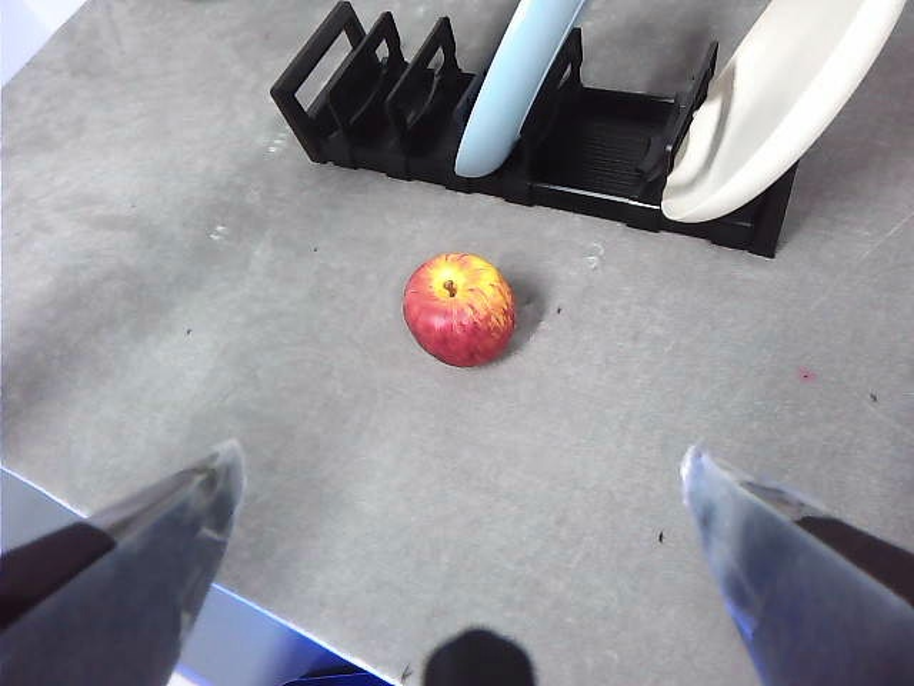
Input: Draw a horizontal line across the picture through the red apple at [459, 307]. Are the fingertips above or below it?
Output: below
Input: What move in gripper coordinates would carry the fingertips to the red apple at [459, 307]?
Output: 0.5 cm to the left, 5.3 cm down, 26.5 cm forward
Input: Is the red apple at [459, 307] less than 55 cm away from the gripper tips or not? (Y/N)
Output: Y
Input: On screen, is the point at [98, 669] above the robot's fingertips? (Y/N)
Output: N
